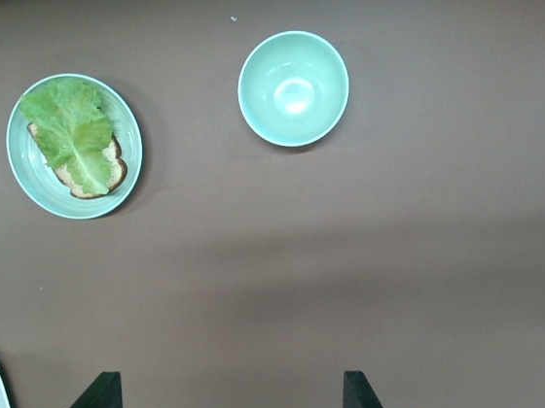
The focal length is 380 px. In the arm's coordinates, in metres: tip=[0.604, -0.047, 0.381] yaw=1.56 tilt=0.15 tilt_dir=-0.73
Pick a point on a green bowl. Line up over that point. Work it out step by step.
Green bowl: pixel (294, 78)
Spot straight below the gripper: (276, 226)
Offset right in the image ~ 0.025 m
Offset up in the image ~ 0.198 m
Image right, in the arm's axes = (cos(yaw), sin(yaw)) = (cos(1.56), sin(1.56)) = (0.011, 1.000)
Image up, in the arm's axes = (-sin(yaw), cos(yaw)) = (-1.000, 0.011)
Move = offset right * image right + offset up * image up = 0.025 * (0.011, 1.000) + 0.198 * (-1.000, 0.011) = (-0.198, 0.027) m
Goal = tip + move = (0.604, -0.047) + (-0.198, 0.027) = (0.406, -0.020) m
Distance to move = sqrt((-0.198)**2 + 0.027**2) = 0.200 m
Lined up before moving (within 0.02 m)? 0.200 >= 0.02, so no
